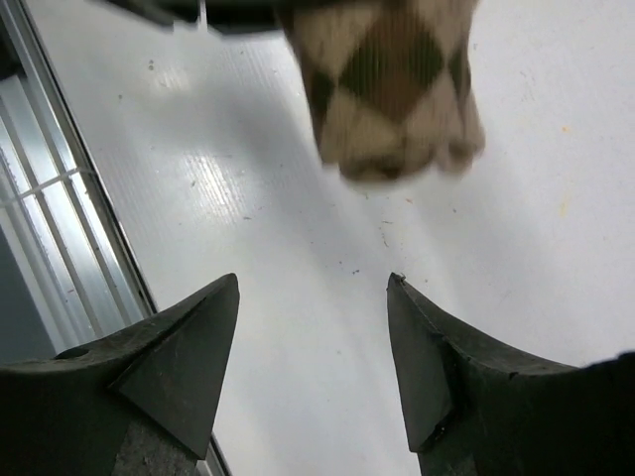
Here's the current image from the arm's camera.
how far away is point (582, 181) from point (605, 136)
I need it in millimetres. 45 millimetres
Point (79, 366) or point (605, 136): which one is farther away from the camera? point (605, 136)
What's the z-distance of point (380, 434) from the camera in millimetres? 354 millimetres
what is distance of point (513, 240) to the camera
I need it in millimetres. 346 millimetres
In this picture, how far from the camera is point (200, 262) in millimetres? 356 millimetres
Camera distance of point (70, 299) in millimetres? 357 millimetres
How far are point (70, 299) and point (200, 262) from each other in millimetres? 127 millimetres
